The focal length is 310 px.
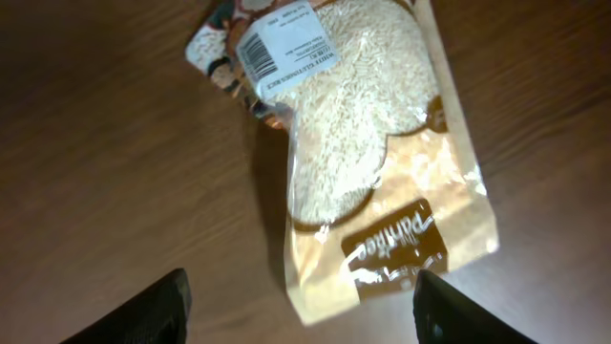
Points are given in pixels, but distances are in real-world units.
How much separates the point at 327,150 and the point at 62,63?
0.530 feet

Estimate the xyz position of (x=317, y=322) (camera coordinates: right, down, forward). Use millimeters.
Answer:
(11, 110, 224)

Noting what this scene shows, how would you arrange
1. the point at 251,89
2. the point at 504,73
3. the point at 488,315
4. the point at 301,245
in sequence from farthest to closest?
the point at 504,73 → the point at 301,245 → the point at 251,89 → the point at 488,315

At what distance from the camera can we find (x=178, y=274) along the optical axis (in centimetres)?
8.7

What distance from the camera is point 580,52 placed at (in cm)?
22.5

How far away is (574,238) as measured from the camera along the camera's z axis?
248 mm

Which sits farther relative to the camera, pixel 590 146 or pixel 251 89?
pixel 590 146

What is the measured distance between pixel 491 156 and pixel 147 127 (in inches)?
9.32

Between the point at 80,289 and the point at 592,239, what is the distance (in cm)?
38.3

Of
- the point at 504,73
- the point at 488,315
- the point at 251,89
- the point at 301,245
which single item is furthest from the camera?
the point at 504,73

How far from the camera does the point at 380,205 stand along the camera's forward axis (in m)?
0.203

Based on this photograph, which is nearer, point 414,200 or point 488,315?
point 488,315

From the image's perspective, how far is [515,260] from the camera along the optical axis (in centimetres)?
24.2

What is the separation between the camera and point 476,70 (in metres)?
0.214

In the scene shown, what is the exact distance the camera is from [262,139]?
200 millimetres

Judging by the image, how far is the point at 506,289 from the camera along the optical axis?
0.245 metres

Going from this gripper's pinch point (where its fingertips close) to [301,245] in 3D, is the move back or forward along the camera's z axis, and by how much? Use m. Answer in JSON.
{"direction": "forward", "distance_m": 0.095}

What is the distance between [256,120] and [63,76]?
11.3 centimetres

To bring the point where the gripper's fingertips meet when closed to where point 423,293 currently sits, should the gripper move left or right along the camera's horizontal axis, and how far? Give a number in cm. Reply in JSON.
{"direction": "right", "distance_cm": 3.4}

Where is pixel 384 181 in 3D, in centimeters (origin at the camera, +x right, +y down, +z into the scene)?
(5.3, 0.7, 20.0)

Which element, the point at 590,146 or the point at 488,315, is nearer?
the point at 488,315

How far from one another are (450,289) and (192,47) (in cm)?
18.1

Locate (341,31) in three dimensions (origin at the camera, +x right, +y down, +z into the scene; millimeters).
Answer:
(21, -76, 167)

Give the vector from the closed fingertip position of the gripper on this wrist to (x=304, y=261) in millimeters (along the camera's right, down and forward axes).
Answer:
(1, 21, 97)

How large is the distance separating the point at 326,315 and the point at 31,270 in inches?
7.57

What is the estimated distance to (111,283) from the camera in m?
0.198

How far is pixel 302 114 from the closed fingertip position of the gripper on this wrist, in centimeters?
10.3
